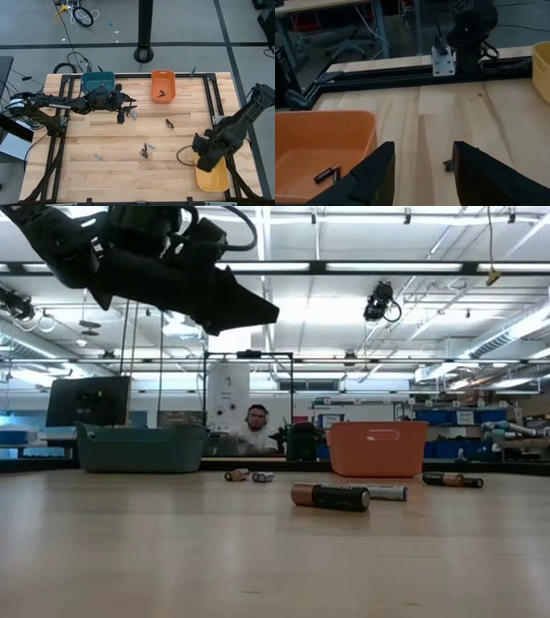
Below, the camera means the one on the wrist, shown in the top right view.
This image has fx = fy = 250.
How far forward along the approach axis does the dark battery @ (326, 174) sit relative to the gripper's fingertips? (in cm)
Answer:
21.9 centimeters.
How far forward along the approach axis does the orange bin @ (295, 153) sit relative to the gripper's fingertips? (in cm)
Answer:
27.9 centimeters.
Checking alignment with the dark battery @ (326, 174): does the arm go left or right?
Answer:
Left.
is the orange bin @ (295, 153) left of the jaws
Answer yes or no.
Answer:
Yes.
